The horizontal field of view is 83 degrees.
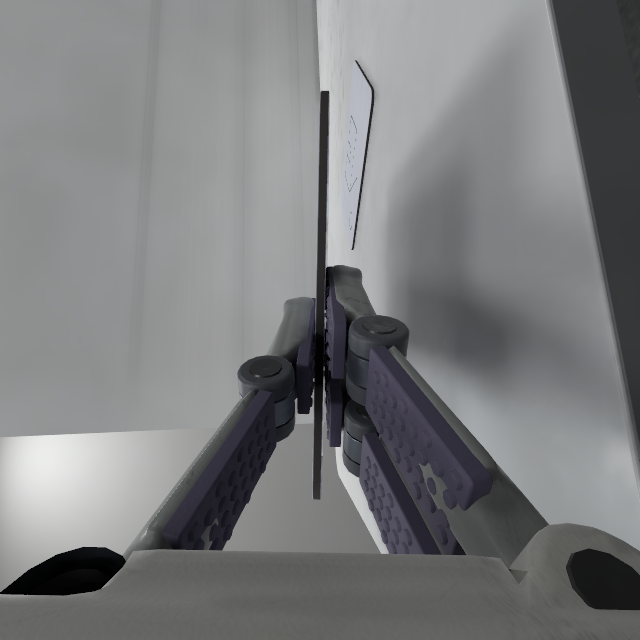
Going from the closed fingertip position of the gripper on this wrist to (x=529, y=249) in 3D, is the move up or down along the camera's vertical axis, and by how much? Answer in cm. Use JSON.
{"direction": "up", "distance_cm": 3.2}

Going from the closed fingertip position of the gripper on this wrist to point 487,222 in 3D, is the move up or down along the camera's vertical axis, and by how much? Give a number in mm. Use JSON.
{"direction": "up", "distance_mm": 50}

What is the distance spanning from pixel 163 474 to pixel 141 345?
160.3cm

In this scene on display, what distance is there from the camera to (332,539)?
6.723ft

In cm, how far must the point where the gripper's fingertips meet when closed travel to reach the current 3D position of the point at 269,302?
69.5

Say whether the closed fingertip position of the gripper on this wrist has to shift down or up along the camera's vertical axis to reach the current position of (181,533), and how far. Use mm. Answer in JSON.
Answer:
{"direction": "down", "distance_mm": 27}

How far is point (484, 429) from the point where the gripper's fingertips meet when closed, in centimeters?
9.5

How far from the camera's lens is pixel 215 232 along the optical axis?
83.4 cm

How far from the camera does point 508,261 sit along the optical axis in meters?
0.145

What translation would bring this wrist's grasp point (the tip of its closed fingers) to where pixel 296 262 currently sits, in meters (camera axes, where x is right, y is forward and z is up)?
(-0.055, 0.706, 0.141)

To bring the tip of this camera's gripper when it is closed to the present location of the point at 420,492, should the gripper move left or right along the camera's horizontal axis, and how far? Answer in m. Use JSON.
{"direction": "right", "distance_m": 0.017}

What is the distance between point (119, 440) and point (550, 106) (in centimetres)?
242.8

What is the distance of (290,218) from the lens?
0.855 metres

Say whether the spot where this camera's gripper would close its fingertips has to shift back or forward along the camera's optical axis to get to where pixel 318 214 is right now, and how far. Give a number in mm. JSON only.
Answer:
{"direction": "back", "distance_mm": 18}

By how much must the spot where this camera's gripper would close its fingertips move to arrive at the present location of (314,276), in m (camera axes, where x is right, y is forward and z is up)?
(-0.013, 0.705, 0.108)

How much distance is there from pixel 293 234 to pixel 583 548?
2.773 feet

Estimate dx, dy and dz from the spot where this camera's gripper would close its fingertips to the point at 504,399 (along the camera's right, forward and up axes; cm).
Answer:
(7.7, 1.9, -2.7)

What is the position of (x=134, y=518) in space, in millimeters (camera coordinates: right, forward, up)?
(-1035, 1993, -1107)

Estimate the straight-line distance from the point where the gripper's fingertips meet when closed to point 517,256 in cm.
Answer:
8.3

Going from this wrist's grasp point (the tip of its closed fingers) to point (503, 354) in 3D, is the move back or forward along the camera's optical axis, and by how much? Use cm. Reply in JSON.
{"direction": "forward", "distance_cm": 1.9}
